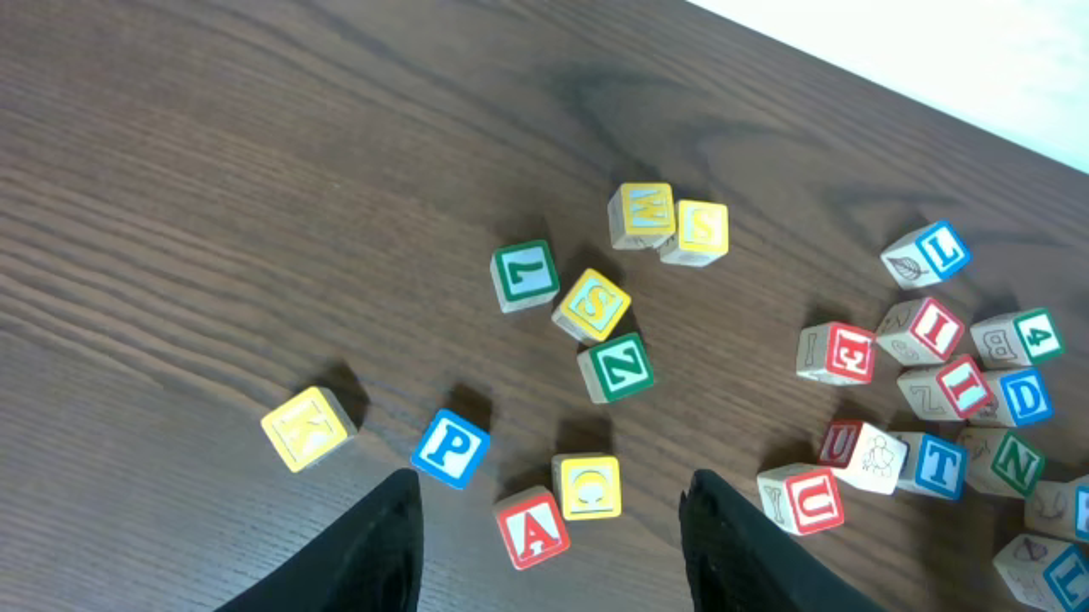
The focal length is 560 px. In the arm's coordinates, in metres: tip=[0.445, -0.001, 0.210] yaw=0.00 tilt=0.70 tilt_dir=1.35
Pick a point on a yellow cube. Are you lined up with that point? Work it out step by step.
Yellow cube: pixel (591, 308)
Going straight down, the gripper lands at: (477, 455)
Offset right in the image ≈ 0.058 m
Offset up in the image ≈ 0.077 m
Image right, in the arm's axes = (cos(yaw), sin(yaw)) = (cos(0.00), sin(0.00)) = (1.000, 0.000)
Image up, in the arm's axes = (-sin(yaw), cos(yaw)) = (0.000, 1.000)
Move = offset right * image right + offset up * image up = 0.058 * (1.000, 0.000) + 0.077 * (0.000, 1.000) = (0.058, 0.077) m
New position = tip + move = (0.445, -0.001) + (0.058, 0.077) = (0.503, 0.076) m
Length of the move = sqrt(0.058^2 + 0.077^2) = 0.096 m
Lined up (within 0.02 m)? 0.096 >= 0.02, so no
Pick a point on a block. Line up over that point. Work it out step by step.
Block: pixel (928, 255)
Going straight down, the gripper lands at: (477, 455)
Offset right in the image ≈ 0.271 m
Offset up in the image ≈ 0.120 m
Image right, in the arm's axes = (cos(yaw), sin(yaw)) = (cos(0.00), sin(0.00)) = (1.000, 0.000)
Image up, in the arm's axes = (-sin(yaw), cos(yaw)) = (0.000, 1.000)
Move = offset right * image right + offset up * image up = 0.271 * (1.000, 0.000) + 0.120 * (0.000, 1.000) = (0.271, 0.120) m
New position = tip + move = (0.445, -0.001) + (0.271, 0.120) = (0.716, 0.119) m
Length of the move = sqrt(0.271^2 + 0.120^2) = 0.296 m
Lined up already (within 0.02 m)? 0.296 >= 0.02, so no
